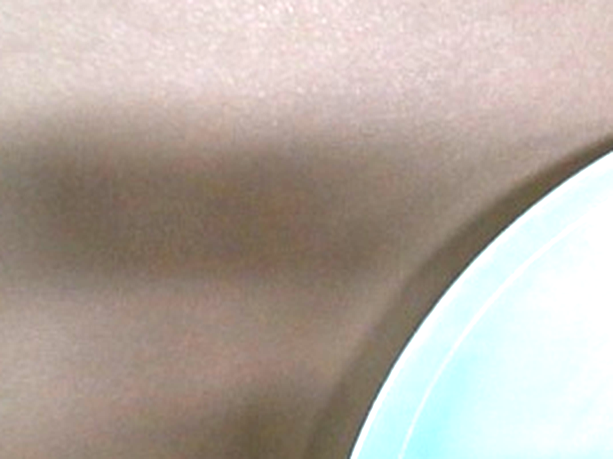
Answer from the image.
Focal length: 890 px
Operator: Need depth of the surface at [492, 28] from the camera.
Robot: 15.1 centimeters.
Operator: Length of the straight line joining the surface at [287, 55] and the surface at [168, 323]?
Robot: 5.0 centimeters.
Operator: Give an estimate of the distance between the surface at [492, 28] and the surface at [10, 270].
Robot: 9.1 centimeters.
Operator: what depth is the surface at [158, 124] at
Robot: 15.1 centimeters.
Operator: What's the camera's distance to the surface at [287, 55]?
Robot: 15.1 centimeters.
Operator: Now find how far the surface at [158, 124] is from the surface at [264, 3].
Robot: 2.7 centimeters.
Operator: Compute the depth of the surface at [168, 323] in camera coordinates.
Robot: 15.7 centimeters.
